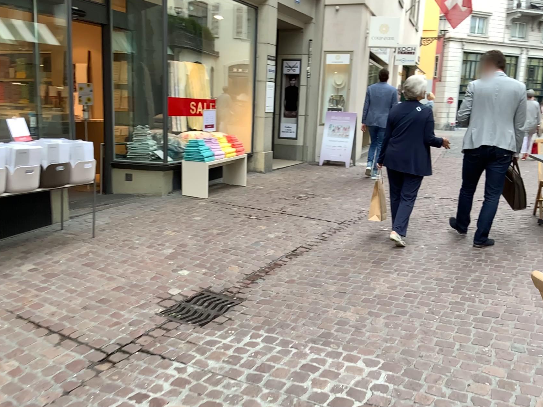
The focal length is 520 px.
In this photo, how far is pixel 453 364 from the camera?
9.01 ft

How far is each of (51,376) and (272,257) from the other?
2312mm

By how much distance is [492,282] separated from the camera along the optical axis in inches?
156

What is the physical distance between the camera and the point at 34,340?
3103 mm

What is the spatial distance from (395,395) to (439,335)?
0.75 meters

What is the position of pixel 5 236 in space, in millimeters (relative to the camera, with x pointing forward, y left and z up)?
(4749, 2489, -307)

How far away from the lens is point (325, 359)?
2.84 metres

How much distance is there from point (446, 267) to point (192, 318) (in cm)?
219

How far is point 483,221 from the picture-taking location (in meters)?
4.86

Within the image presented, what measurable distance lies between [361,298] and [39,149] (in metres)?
2.91

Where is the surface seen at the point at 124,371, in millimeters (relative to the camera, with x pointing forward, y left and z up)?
(2785, 802, -919)

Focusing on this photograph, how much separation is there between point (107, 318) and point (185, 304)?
547 mm

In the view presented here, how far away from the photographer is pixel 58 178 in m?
4.54

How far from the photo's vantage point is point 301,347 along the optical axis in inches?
118

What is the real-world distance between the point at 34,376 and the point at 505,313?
9.37 ft

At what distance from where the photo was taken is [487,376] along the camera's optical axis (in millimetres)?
2622

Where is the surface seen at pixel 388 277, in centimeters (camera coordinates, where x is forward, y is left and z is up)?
(413, -93, -59)

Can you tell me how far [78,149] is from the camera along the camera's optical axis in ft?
15.5
